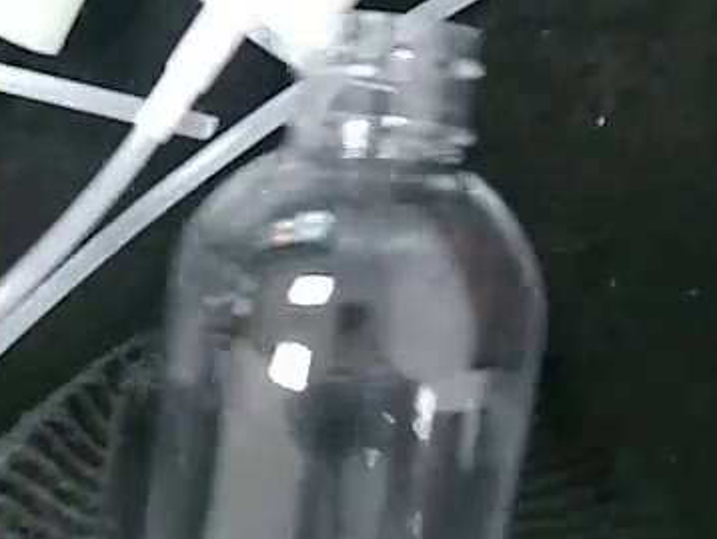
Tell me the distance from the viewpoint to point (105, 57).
Point (105, 57) sits about 4.6 inches away.
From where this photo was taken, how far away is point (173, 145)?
4.7 inches or so.
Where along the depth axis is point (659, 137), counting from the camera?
Looks like 4.5 inches.
